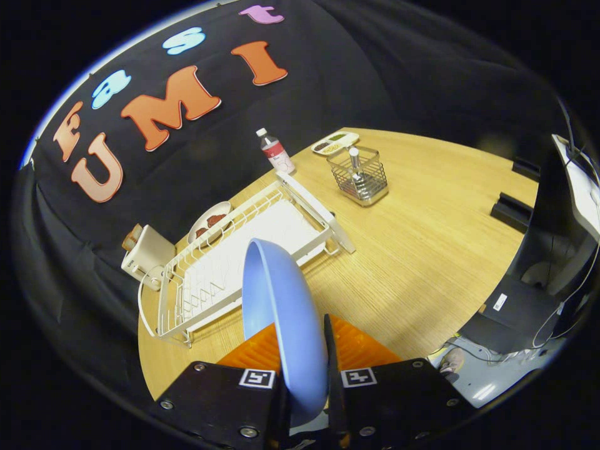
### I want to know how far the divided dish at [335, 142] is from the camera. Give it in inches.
25.8 inches

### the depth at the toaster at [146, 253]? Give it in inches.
18.3 inches

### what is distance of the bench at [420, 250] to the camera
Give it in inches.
9.7 inches

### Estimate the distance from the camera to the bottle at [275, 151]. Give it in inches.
21.8 inches

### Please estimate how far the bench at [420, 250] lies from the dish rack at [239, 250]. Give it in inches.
14.4 inches

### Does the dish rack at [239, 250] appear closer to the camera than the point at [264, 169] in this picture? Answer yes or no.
yes

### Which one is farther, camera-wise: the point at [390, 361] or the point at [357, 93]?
the point at [357, 93]

